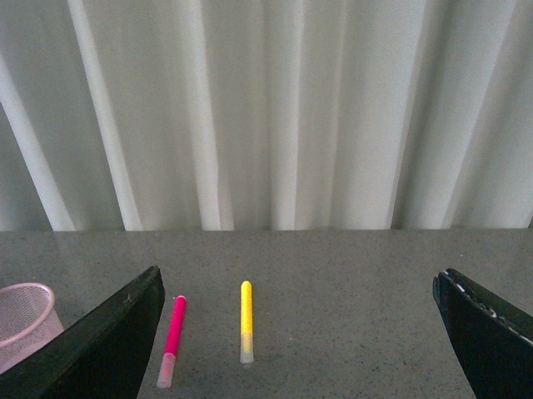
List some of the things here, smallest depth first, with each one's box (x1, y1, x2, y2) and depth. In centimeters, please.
1. pink marker: [157, 296, 187, 388]; 37.0 cm
2. pink mesh basket: [0, 283, 64, 374]; 38.0 cm
3. yellow marker: [241, 281, 253, 363]; 43.3 cm

